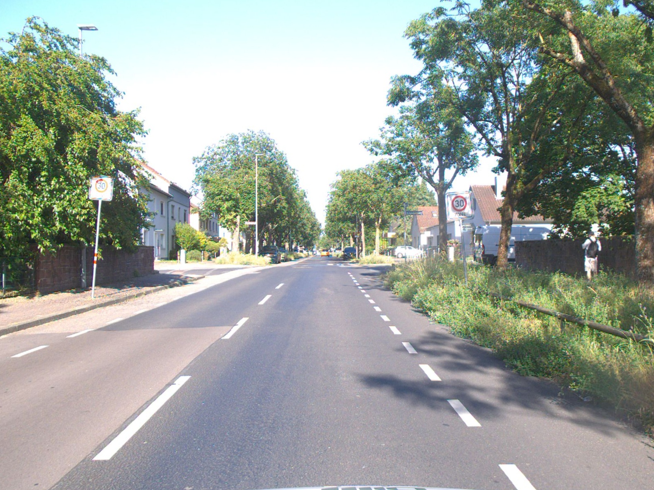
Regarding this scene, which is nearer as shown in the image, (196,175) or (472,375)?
(472,375)

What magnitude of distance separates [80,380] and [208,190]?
4745cm

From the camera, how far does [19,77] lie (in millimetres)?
17433

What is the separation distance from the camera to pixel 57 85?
1904 centimetres

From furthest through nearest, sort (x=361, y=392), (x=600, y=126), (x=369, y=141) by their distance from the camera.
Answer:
(x=369, y=141) > (x=600, y=126) > (x=361, y=392)

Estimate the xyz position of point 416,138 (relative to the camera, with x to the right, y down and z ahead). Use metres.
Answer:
(3.88, -4.37, 28.49)

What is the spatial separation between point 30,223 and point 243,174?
135ft

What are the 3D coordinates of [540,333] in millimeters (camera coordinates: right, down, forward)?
(2997, 1190, 9247)

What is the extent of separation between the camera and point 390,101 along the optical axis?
21.8m

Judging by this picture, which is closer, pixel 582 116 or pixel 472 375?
pixel 472 375

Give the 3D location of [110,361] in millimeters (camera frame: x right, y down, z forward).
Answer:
(-2940, 1502, 9056)

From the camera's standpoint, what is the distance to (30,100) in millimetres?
19551

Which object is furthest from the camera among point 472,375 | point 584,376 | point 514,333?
point 514,333

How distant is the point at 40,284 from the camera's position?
1985 centimetres

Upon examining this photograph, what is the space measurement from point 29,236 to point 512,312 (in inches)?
559

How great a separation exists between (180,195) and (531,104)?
56.5 meters

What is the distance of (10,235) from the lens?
56.2ft

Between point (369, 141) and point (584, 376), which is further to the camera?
point (369, 141)

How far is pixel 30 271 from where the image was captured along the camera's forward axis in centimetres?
1979

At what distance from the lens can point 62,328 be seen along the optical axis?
13454mm

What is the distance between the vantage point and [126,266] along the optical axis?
2823cm

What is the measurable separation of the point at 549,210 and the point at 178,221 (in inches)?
1896

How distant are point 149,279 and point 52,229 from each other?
8986 millimetres
